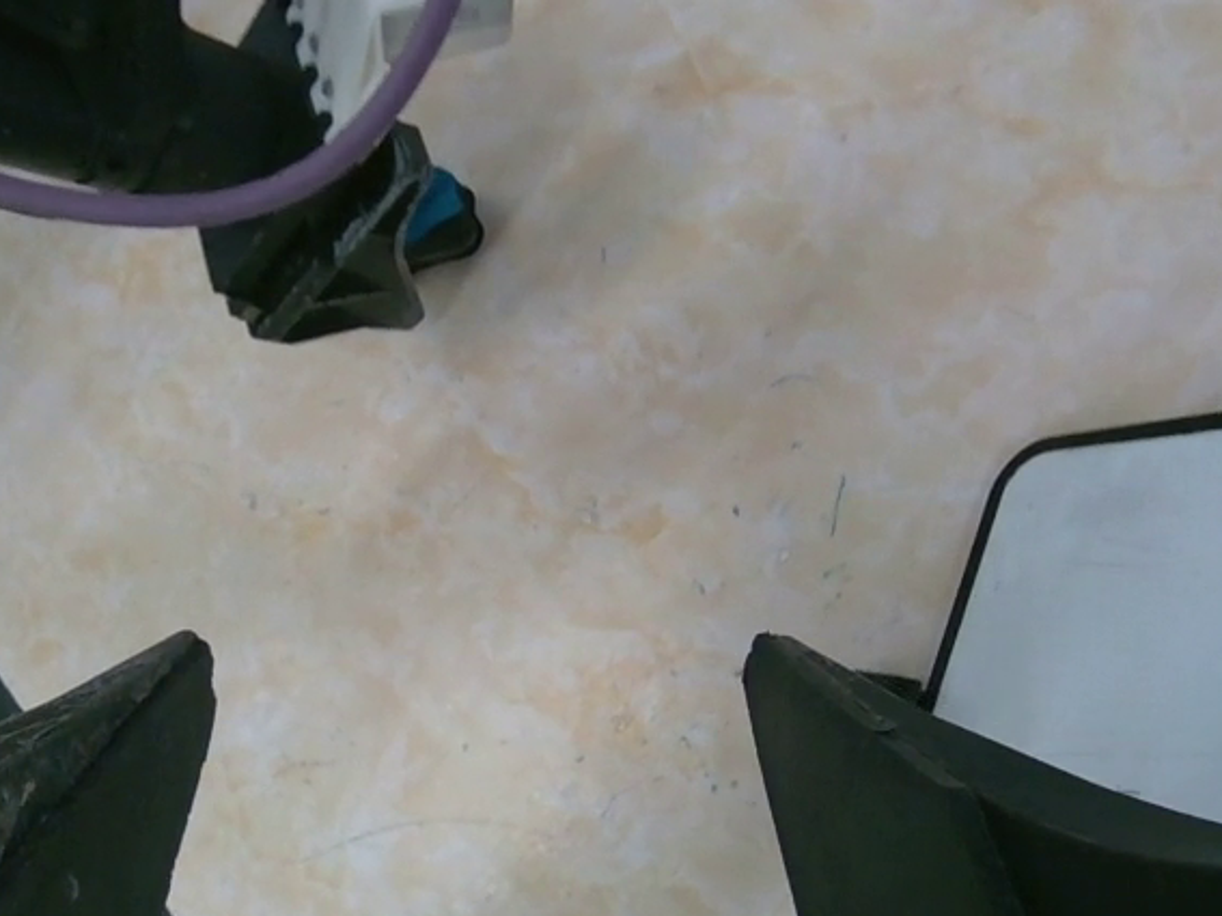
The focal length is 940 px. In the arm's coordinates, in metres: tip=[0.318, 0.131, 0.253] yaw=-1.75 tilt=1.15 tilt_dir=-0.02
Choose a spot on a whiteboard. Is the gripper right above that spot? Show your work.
Whiteboard: pixel (1186, 651)
Where the gripper would land: (687, 719)
Gap right in the picture: about 0.137 m
Gap up in the picture: about 0.010 m
Picture right, in the arm's axes = (cos(yaw), sin(yaw)) = (cos(-1.75), sin(-1.75)) = (-0.178, -0.984)
Picture up, in the arm's axes = (-sin(yaw), cos(yaw)) = (0.984, -0.178)
Move = gap right * picture right + gap up * picture up = 0.137 * (-0.178, -0.984) + 0.010 * (0.984, -0.178) = (-0.015, -0.137) m
New position = tip + move = (0.318, 0.131) + (-0.015, -0.137) = (0.303, -0.006) m
Length of the move = sqrt((-0.015)^2 + (-0.137)^2) = 0.138 m
Lined up (within 0.02 m)? 0.138 >= 0.02, so no
